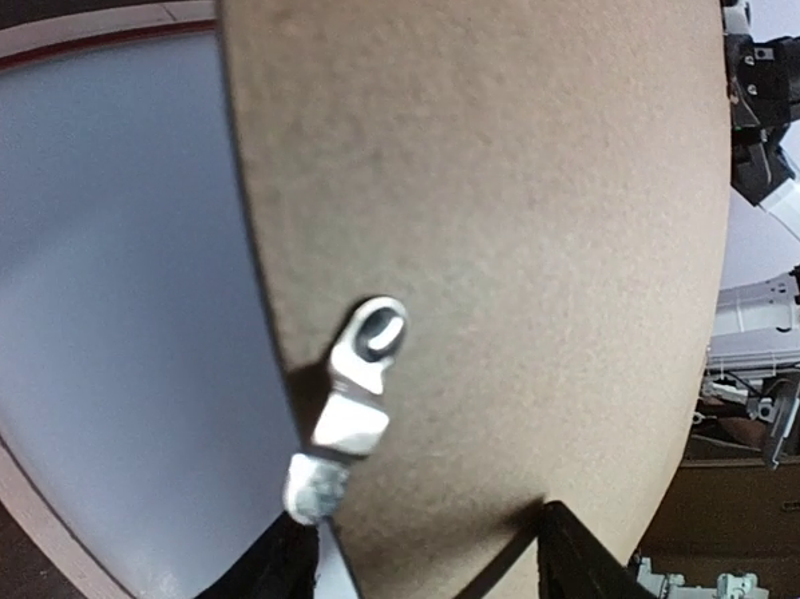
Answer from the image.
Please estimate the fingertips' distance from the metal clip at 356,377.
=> approximately 5.5cm
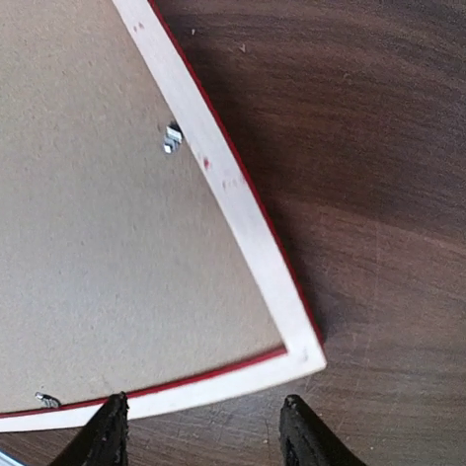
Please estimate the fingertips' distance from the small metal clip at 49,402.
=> approximately 20.3cm
